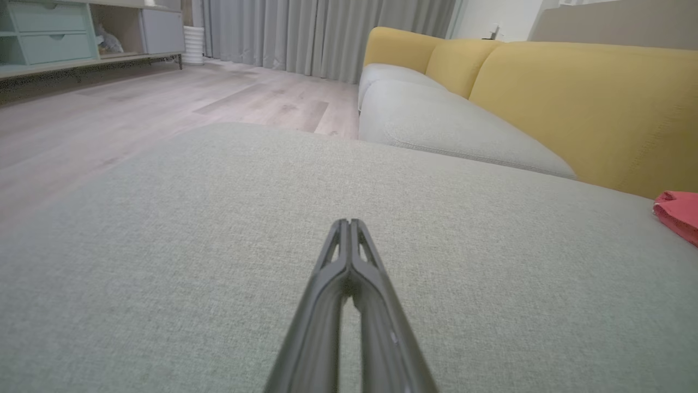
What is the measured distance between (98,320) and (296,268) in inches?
4.84

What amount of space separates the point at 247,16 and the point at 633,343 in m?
4.041

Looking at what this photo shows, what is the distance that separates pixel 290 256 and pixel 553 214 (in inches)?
12.63

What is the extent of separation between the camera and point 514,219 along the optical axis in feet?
0.972

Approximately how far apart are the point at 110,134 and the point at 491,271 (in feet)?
5.076

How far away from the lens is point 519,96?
107.5 cm

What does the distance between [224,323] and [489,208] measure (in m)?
0.290

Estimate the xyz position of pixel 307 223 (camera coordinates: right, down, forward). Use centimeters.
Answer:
(-3.7, 1.4, 24.1)

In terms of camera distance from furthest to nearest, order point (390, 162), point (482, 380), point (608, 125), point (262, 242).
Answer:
1. point (608, 125)
2. point (390, 162)
3. point (262, 242)
4. point (482, 380)

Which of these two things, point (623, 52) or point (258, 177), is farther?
point (623, 52)

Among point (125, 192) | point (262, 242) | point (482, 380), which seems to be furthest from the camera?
point (125, 192)

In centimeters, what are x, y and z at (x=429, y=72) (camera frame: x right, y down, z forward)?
(73.9, -122.7, 239.3)

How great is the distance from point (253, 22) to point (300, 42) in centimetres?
59.5

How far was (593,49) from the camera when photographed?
0.793m

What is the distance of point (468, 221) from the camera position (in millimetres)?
280

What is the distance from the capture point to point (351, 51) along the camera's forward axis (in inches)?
129.60

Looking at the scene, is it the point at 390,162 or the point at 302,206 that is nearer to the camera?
the point at 302,206

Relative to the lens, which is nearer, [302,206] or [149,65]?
[302,206]

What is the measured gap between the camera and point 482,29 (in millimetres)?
2183

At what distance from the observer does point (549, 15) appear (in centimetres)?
140.0

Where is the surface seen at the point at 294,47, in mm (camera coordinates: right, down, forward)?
(-678, -1999, 3280)

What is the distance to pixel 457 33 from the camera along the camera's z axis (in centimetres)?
278.1

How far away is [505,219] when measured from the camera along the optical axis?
29.3 cm
